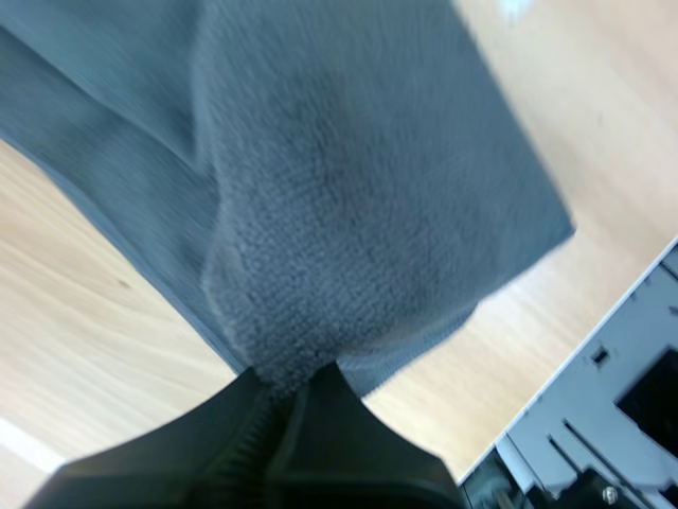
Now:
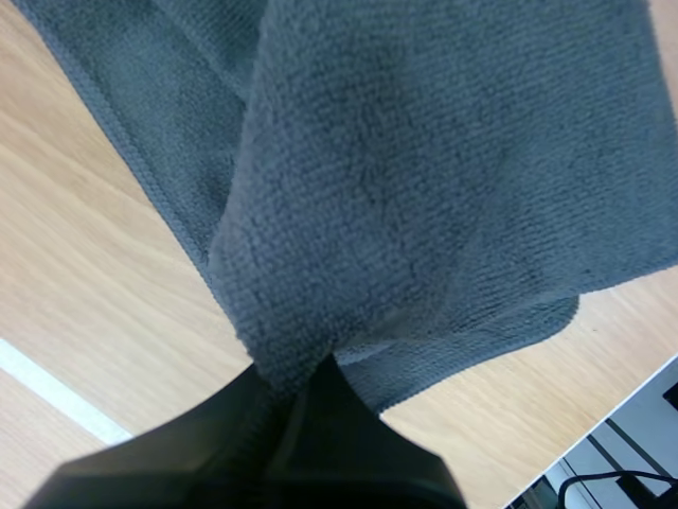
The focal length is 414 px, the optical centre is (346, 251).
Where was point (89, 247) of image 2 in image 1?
[69, 336]
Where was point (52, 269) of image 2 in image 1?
[38, 355]
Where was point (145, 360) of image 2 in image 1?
[115, 424]
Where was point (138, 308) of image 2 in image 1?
[109, 382]
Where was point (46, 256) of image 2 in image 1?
[33, 344]
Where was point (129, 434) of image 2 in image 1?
hidden
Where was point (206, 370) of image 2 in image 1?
hidden
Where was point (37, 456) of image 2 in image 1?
out of view
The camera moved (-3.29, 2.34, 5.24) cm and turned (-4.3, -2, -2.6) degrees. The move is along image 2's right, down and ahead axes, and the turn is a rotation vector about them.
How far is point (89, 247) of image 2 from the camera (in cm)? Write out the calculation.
In image 1: (69, 336)
Lens distortion: small
Without the rotation = (69, 336) rotated by (4.3, 2, 2.6) degrees = (90, 291)
Disparity in y = 291 - 247 = 44 px
Pixels from centre = 291 - 251 = 40 px
Depth = (focal length * move down - pixels from centre * move ahead) / disparity = (414 * 2.34 - 40 * 5.24) / 44 = (968.76 - 209.6) / 44 = 759.16 / 44 = 17.3 cm
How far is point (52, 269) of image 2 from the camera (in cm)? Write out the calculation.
In image 1: (38, 355)
Lens distortion: small
Without the rotation = (38, 355) rotated by (4.3, 2, 2.6) degrees = (61, 307)
Disparity in y = 307 - 269 = 38 px
Pixels from centre = 307 - 251 = 56 px
Depth = (focal length * move down - pixels from centre * move ahead) / disparity = (414 * 2.34 - 56 * 5.24) / 38 = (968.76 - 293.44) / 38 = 675.32 / 38 = 17.8 cm
